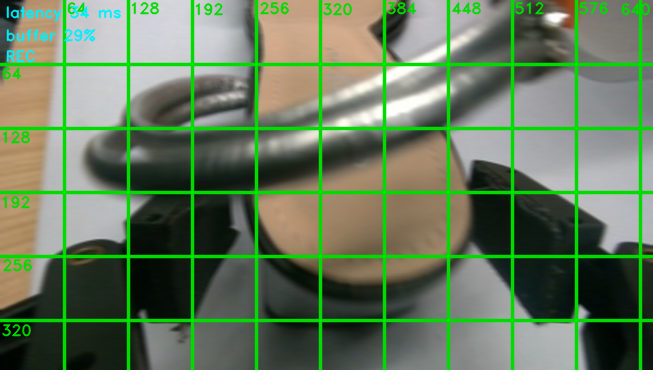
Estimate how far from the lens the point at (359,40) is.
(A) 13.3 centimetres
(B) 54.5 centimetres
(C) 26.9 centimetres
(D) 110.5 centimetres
(A) 13.3 centimetres
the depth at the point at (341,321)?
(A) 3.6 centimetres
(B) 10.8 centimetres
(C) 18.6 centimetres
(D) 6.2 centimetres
(B) 10.8 centimetres
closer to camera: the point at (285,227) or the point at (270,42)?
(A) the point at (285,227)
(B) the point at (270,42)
(A) the point at (285,227)
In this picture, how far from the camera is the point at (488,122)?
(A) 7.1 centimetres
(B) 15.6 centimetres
(B) 15.6 centimetres
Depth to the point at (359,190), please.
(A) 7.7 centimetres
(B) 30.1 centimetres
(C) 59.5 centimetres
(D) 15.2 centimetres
(A) 7.7 centimetres
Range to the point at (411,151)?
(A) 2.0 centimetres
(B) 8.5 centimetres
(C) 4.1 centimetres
(B) 8.5 centimetres
